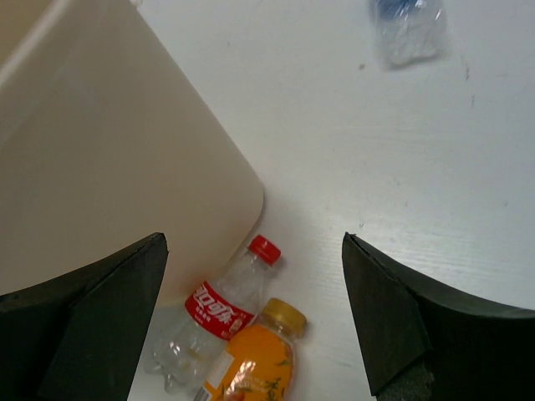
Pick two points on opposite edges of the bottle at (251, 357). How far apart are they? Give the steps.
Physical size ≈ 5.9 cm
Edges: (227, 344), (291, 380)
Apparent size = √((291 − 227)² + (380 − 344)²) = 73 px
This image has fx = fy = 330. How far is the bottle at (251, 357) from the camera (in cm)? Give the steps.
Depth = focal length × physical size ÷ apparent size = 330 × 5.9 ÷ 73 = 26.7 cm
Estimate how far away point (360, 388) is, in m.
0.27
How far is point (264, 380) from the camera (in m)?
0.25
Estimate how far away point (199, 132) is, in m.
0.23
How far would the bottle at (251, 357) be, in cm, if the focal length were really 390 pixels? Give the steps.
Depth = focal length × physical size ÷ apparent size = 390 × 5.9 ÷ 73 = 31.5 cm
